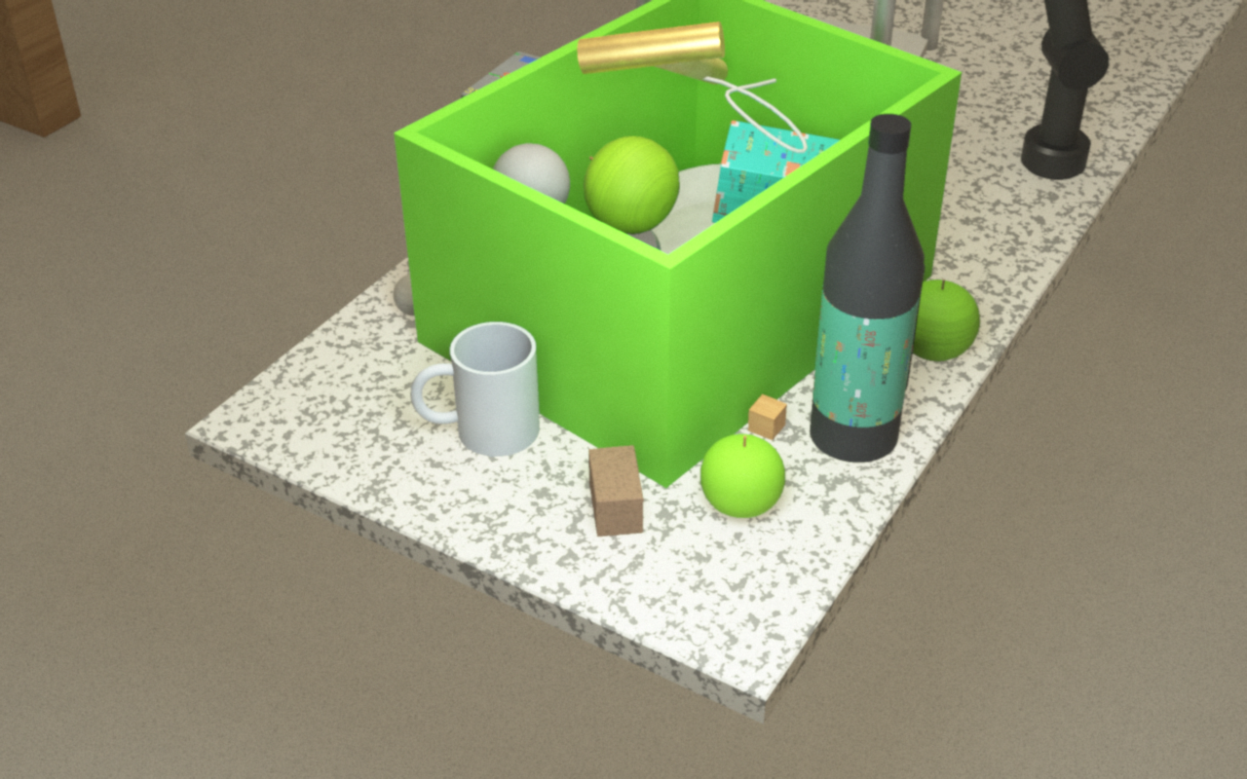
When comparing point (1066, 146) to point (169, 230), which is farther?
point (169, 230)

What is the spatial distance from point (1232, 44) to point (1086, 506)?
1684 mm

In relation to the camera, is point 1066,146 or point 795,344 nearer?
point 795,344

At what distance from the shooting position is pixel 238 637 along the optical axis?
217.3 centimetres

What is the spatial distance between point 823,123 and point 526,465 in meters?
0.46

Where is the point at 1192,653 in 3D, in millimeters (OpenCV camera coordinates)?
(792, 368, 2142)

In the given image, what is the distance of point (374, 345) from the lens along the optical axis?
141.8 centimetres

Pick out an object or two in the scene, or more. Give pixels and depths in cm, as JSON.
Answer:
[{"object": "mug", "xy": [488, 397], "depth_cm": 125.7}, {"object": "bottle", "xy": [868, 309], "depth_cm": 118.9}]

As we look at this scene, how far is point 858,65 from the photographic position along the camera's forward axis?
1415mm

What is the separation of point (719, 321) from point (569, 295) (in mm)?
121

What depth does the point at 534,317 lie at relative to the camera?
127.5cm

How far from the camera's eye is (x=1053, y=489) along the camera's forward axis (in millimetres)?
2401

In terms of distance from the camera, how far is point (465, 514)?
124.5 centimetres

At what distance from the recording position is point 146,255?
290.9 cm

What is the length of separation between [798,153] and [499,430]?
0.37 m

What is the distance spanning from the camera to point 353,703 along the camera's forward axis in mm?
2081

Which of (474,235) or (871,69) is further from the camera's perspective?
(871,69)

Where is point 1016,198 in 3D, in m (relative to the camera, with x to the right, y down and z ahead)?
(0.410, -0.200, 1.606)
